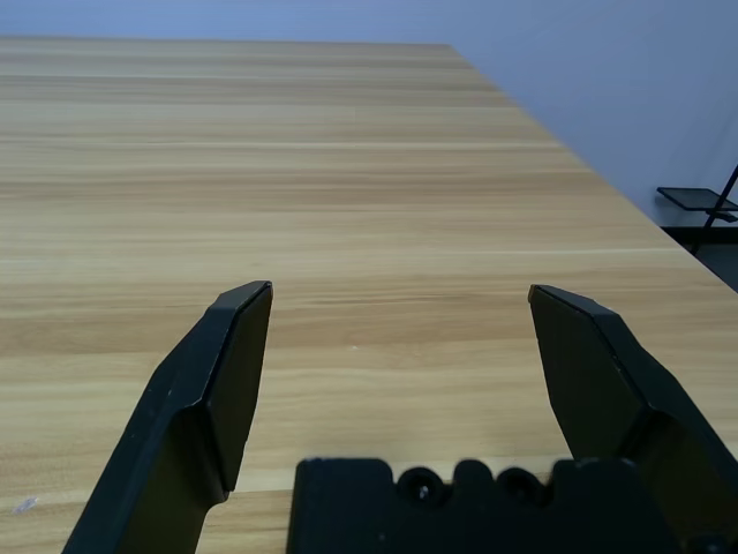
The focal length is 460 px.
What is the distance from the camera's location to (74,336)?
259 millimetres

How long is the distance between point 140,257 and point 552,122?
0.948 m

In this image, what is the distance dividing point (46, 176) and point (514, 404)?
1.377ft

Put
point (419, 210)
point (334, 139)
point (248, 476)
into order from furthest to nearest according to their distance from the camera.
point (334, 139)
point (419, 210)
point (248, 476)

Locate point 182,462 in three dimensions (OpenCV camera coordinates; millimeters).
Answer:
(-29, 30, 73)

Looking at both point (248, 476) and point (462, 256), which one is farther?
point (462, 256)

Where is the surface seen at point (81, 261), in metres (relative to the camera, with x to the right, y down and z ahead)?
(-0.197, -0.010, 0.315)

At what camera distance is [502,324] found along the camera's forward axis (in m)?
0.259

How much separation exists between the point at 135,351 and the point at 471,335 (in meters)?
0.185

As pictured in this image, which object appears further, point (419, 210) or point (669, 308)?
point (419, 210)

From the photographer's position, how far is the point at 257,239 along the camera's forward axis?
1.125 ft

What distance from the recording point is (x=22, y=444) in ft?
0.657

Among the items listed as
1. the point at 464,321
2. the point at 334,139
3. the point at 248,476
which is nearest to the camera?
the point at 248,476

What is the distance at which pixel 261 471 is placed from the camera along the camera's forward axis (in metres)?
0.187

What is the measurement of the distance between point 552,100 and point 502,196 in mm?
712

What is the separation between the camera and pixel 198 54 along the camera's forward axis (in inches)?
27.59

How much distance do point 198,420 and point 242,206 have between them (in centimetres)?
32.0

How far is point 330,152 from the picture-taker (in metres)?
0.466

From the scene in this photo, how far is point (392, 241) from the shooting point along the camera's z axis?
13.28 inches

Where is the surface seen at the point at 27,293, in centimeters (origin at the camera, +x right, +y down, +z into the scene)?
(-21.5, 1.2, 28.9)

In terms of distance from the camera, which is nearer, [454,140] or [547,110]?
[454,140]

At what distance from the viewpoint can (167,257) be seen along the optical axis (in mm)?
322

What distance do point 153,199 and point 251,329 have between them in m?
0.318
